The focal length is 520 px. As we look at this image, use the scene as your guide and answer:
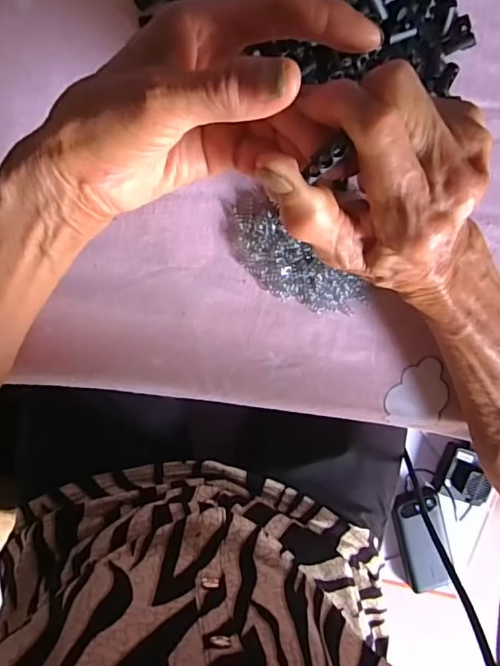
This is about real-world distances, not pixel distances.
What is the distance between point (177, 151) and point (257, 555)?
30.4cm

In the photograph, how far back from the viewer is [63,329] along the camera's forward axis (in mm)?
325

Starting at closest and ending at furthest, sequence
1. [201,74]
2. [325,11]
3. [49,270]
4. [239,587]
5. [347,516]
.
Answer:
[201,74]
[325,11]
[49,270]
[239,587]
[347,516]

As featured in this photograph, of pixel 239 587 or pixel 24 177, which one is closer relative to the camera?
pixel 24 177

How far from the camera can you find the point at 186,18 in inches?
8.62

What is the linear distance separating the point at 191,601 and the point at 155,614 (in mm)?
28

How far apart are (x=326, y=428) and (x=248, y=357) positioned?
0.186 meters

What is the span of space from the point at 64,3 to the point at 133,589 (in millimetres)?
365

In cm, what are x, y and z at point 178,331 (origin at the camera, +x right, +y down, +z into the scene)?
(-4.6, -0.1, 33.1)

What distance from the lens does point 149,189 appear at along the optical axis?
25.7cm

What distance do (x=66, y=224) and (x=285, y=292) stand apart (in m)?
0.142

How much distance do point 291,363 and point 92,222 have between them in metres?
0.156

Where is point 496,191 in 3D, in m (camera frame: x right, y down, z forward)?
(0.164, -0.094, 0.350)

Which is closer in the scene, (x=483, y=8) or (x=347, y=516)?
(x=483, y=8)

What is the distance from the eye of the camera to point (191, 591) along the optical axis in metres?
0.353

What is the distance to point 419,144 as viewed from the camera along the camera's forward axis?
19.9 centimetres

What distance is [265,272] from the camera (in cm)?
33.1

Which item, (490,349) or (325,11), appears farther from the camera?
(490,349)

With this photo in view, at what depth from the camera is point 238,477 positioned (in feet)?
1.642

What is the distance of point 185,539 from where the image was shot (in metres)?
0.394

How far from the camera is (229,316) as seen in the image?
33.6 centimetres

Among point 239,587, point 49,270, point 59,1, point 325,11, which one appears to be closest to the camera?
point 325,11

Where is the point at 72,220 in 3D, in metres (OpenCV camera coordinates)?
(-0.085, -0.054, 0.250)
